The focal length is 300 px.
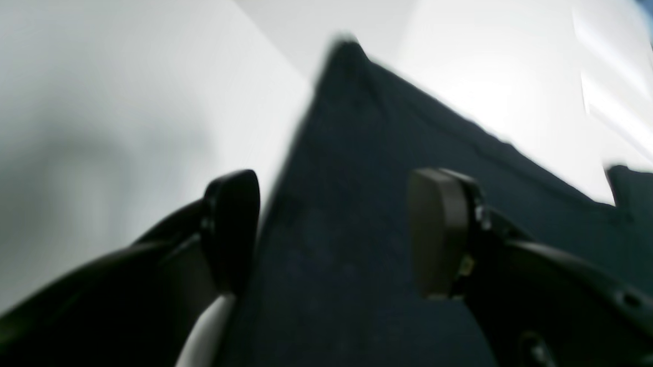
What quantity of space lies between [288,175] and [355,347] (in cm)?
13.6

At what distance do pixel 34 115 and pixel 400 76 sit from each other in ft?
1.020

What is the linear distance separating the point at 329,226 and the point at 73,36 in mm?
241

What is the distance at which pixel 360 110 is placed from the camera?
0.968ft

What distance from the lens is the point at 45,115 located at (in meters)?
0.206

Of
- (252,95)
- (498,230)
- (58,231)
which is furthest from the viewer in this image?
(252,95)

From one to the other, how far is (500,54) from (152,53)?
0.429 metres

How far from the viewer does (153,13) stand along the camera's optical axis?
0.265m

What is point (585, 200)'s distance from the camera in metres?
0.384

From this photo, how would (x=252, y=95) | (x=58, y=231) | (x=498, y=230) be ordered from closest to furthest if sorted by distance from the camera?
(x=498, y=230) < (x=58, y=231) < (x=252, y=95)

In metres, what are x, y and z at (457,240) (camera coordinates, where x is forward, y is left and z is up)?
(0.076, -0.034, -0.015)

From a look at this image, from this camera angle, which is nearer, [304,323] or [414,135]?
[304,323]

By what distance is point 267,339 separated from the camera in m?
0.191

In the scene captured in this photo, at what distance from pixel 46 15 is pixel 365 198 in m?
0.282

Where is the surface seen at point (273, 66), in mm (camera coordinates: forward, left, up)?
(282, 48, 107)

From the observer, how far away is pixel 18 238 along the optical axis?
17.6 cm

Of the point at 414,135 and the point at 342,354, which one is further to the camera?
the point at 414,135

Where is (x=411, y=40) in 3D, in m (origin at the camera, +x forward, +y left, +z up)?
(0.363, -0.103, 0.172)

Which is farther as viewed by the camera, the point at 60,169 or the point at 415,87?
the point at 415,87

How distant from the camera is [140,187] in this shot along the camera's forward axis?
206 millimetres

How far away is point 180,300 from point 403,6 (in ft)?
1.394

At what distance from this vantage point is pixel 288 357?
0.624 ft

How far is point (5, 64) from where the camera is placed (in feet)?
0.693
